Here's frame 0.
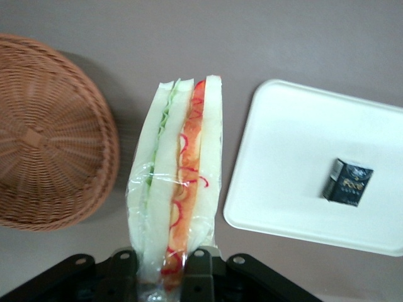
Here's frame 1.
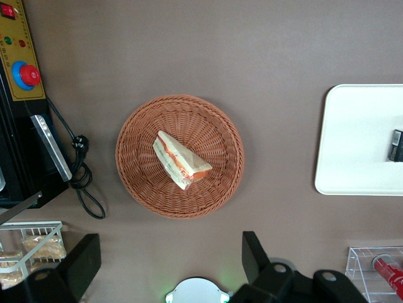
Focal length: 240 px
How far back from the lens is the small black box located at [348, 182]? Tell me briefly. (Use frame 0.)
Roughly 399 mm from the viewpoint.
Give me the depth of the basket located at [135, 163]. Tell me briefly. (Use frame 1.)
The camera is 596 mm from the basket located at [135, 163].
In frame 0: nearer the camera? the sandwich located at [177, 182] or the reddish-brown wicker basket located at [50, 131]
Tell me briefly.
The closer one is the sandwich.
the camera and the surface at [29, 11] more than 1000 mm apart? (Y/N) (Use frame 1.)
N
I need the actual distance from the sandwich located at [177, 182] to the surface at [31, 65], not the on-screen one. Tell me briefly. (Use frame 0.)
I get 353 mm.
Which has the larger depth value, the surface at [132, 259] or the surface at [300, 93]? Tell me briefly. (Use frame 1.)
Farther: the surface at [132, 259]
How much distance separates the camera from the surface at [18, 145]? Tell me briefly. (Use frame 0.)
About 391 mm.
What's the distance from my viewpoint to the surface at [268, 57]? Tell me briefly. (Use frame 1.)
533 mm.
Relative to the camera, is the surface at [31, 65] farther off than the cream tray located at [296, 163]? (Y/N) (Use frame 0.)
N
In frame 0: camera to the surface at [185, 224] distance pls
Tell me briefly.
Depth: 121 mm.
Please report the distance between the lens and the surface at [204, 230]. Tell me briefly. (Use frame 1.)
Its depth is about 664 mm.
